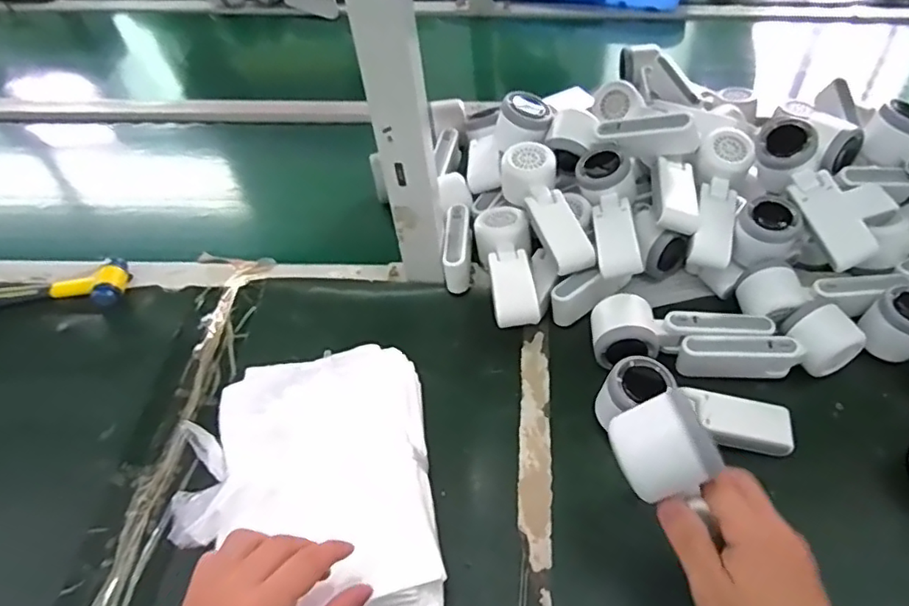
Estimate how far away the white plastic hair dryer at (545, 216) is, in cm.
59.7
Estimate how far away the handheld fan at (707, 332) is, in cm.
55.0
